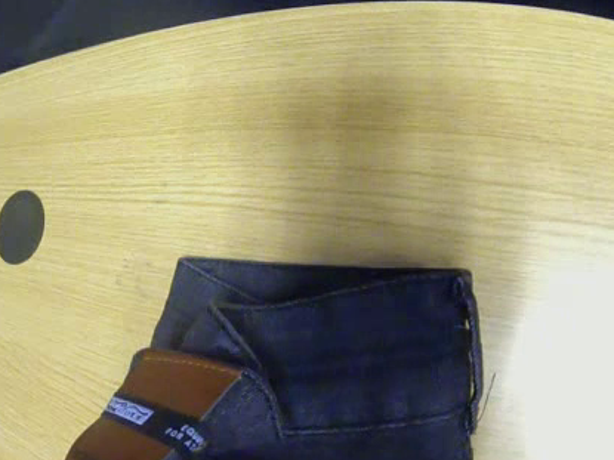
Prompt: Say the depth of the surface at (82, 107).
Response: 0.272 m.

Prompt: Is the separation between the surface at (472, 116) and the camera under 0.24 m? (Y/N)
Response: Y.

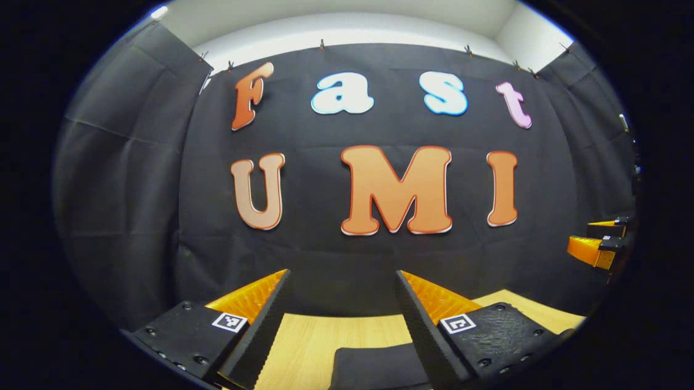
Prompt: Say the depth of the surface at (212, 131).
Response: 0.607 m.

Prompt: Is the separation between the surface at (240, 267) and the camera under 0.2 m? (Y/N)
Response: N.

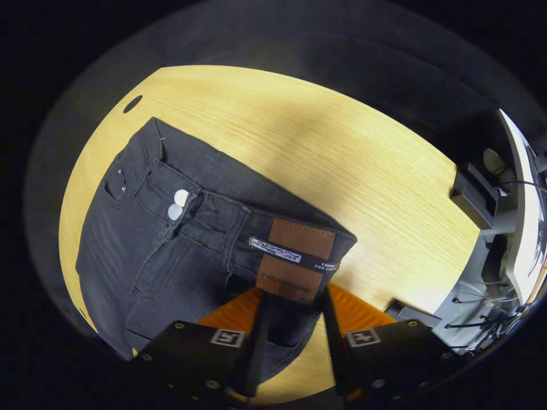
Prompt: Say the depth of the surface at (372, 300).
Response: 0.121 m.

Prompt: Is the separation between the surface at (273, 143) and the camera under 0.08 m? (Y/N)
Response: N.

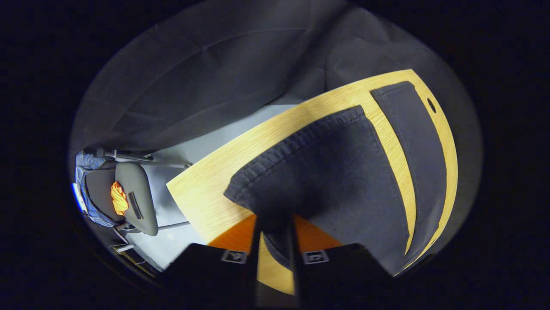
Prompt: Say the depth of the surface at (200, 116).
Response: 0.677 m.

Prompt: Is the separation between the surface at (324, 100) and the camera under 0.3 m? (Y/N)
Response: Y.

